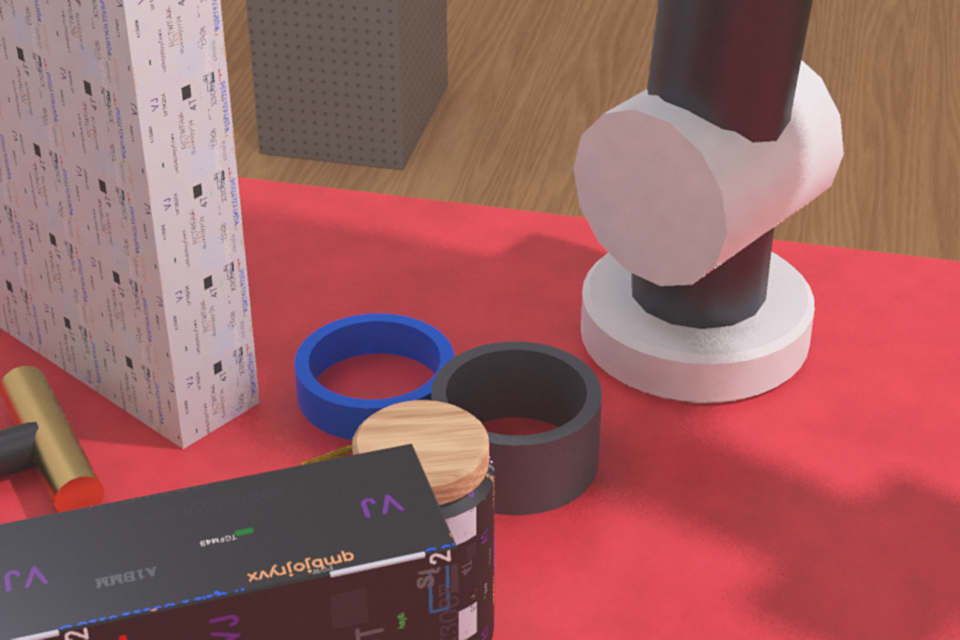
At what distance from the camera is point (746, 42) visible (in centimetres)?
87.4

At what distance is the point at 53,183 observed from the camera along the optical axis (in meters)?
0.918

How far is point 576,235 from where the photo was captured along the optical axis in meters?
1.132

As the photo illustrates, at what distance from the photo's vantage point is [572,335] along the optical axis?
1.038 metres

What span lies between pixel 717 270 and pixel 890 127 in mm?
2306

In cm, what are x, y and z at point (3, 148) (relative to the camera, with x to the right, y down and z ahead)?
(-26.3, -9.5, 94.0)

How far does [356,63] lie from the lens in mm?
2925

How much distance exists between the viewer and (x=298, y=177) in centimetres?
301.2

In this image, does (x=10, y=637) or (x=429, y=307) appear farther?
(x=429, y=307)

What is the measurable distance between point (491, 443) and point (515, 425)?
0.089m

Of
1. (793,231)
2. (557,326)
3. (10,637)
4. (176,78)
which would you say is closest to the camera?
(10,637)

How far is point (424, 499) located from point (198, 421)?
1.209 ft

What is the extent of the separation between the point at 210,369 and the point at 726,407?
294 millimetres

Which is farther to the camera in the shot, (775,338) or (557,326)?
(557,326)

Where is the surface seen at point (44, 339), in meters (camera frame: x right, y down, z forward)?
(-0.259, 0.012, 1.010)

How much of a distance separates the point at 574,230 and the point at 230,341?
0.288 metres

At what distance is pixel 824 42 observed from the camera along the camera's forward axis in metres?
3.448

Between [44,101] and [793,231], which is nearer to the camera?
[44,101]

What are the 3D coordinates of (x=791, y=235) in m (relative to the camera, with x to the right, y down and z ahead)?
(0.522, -0.142, 2.850)

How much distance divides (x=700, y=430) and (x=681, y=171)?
15.4cm

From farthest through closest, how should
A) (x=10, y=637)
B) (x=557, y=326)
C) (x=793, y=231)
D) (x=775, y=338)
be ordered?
(x=793, y=231) → (x=557, y=326) → (x=775, y=338) → (x=10, y=637)

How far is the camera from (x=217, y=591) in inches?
22.42

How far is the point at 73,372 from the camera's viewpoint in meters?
1.002
